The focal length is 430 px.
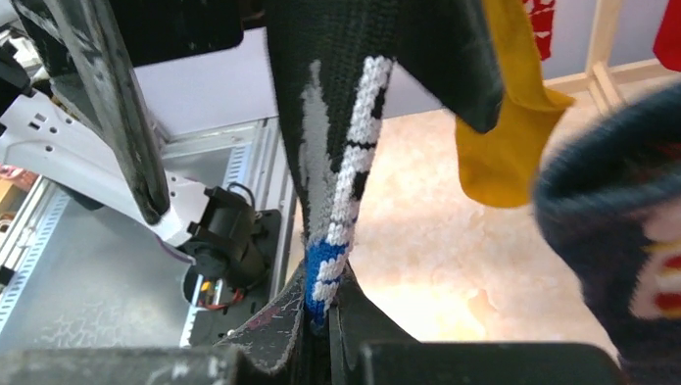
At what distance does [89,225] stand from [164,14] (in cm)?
73.3

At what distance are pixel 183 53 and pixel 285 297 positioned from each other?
0.297 ft

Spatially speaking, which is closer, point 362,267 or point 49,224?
point 362,267

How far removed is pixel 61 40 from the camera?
0.393 ft

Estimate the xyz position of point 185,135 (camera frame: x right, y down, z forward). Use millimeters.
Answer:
(-298, -109, 818)

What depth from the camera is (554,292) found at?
452 millimetres

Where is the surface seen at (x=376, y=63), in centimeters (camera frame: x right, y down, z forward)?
(0.6, -2.0, 6.8)

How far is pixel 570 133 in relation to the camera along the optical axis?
56.7 centimetres

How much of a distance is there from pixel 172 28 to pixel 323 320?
0.341ft

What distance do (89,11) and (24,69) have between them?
0.39m

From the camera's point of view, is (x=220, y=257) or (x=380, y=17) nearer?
(x=380, y=17)

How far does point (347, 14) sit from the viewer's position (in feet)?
0.22

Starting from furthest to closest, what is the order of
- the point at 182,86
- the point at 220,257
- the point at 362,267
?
the point at 182,86, the point at 362,267, the point at 220,257

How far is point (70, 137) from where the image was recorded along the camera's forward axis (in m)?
0.40

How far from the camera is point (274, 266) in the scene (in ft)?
1.88

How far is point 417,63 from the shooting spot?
11.9 cm

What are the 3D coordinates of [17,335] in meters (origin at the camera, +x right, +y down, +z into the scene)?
(-0.499, 0.220, 0.634)

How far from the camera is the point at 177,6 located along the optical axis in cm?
13.4

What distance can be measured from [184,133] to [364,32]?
2.686 feet

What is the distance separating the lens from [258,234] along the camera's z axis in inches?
24.00

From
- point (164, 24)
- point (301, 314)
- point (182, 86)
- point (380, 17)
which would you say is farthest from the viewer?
point (182, 86)

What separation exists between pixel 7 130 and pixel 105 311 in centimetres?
34.6

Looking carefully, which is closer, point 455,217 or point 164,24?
point 164,24
